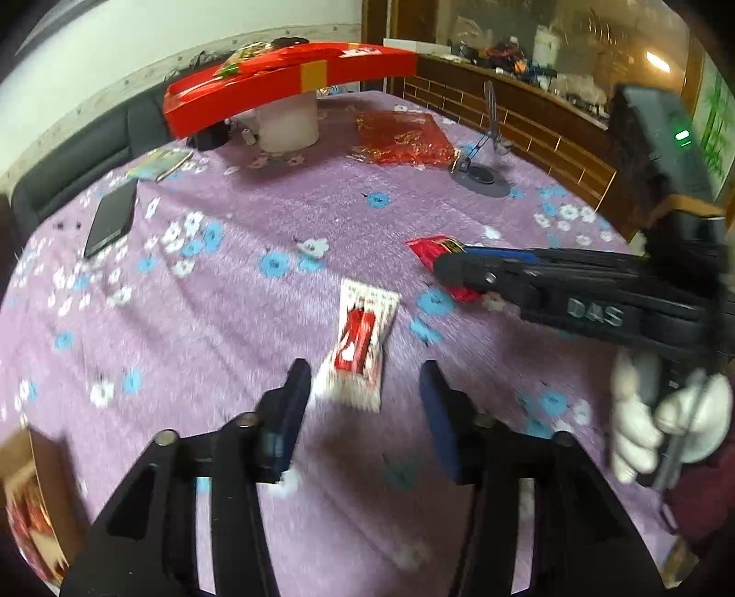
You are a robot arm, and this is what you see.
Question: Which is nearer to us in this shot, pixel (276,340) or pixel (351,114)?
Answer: Pixel (276,340).

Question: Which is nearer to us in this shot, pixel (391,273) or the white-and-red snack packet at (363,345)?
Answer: The white-and-red snack packet at (363,345).

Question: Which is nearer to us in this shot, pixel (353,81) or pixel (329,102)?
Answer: Pixel (353,81).

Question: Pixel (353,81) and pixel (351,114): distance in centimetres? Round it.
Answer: 21cm.

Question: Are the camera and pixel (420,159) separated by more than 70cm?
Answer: No.

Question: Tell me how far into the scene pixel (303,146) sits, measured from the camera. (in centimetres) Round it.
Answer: 33cm.

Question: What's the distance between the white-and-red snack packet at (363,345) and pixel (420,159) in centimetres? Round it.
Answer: 25cm.

